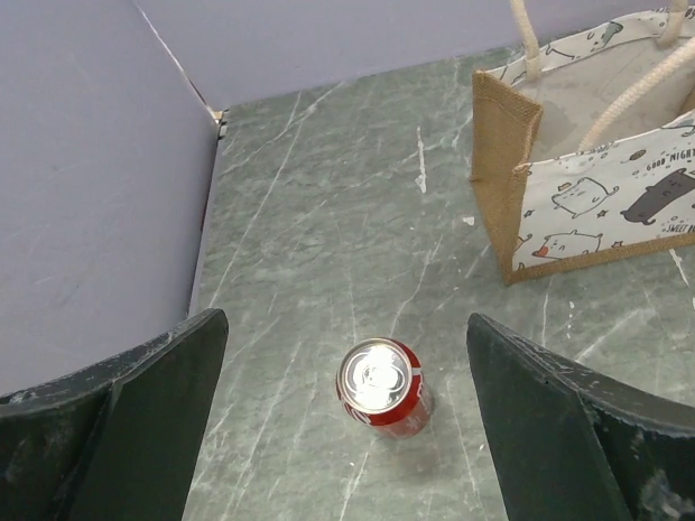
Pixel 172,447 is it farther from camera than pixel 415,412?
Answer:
no
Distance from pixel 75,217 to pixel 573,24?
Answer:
0.632 metres
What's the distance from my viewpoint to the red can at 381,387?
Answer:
0.306 metres
